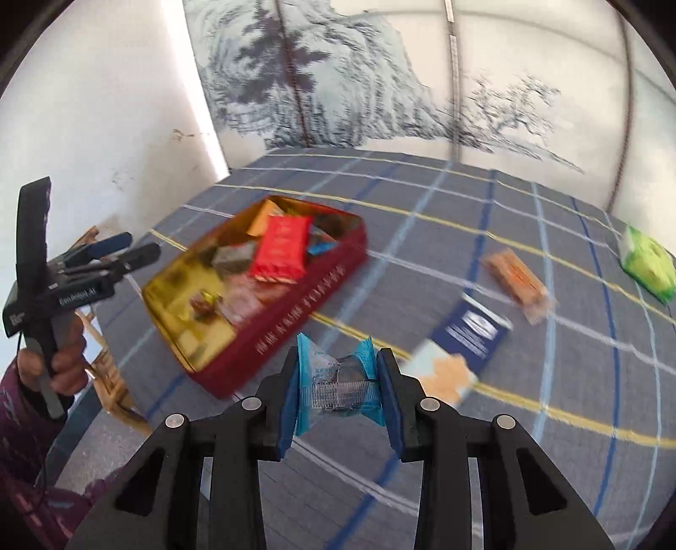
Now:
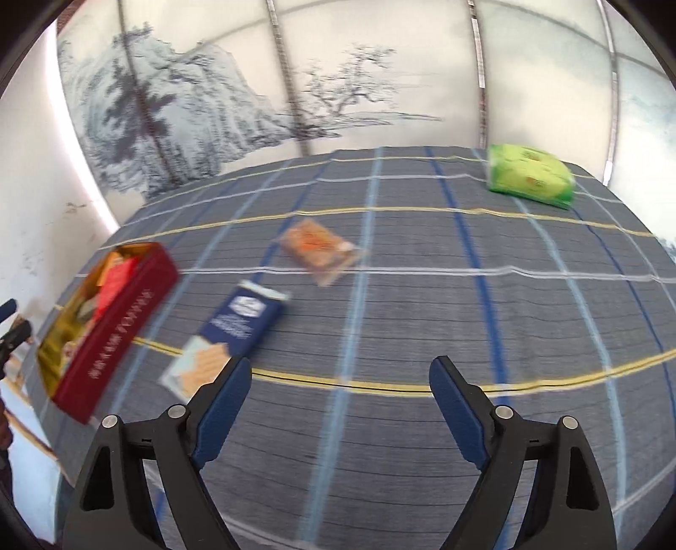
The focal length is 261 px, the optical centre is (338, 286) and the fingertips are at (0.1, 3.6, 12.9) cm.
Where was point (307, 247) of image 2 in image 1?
[517, 281]
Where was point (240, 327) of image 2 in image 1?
[476, 345]
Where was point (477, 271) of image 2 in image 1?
[614, 343]
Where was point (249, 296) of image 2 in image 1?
[479, 315]
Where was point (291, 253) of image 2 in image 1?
[498, 278]
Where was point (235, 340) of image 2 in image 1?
[474, 357]
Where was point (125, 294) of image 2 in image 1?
[319, 263]
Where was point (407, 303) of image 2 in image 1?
[578, 354]
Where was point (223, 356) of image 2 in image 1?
[465, 370]
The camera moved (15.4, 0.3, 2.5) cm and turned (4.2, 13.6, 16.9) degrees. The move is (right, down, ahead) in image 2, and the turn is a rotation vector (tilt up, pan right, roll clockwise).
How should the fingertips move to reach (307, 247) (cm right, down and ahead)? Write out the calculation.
Same point in image 1: (517, 281)
Lens distortion: too large to triangulate
Depth ~ 24.6 cm
Right of the camera = (x - centre x) * depth / focal length = (307 - 338) * 24.6 / 261 = -2.9 cm
Down from the camera = (y - centre y) * depth / focal length = (247 - 286) * 24.6 / 261 = -3.7 cm
From the fingertips = (right, down, depth) - fingertips = (-2.9, -3.7, 24.6) - (0.1, 3.6, 12.9) = (-3.0, -7.3, 11.7) cm
Between the fingers? no
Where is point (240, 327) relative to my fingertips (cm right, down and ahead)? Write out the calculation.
Same point in image 1: (476, 345)
Lens distortion: too large to triangulate
Depth ~ 18.9 cm
Right of the camera ~ -7.6 cm
Down from the camera ~ 3.1 cm
From the fingertips = (right, down, depth) - fingertips = (-7.6, 3.1, 18.9) - (0.1, 3.6, 12.9) = (-7.7, -0.5, 6.0) cm
Between the fingers? no
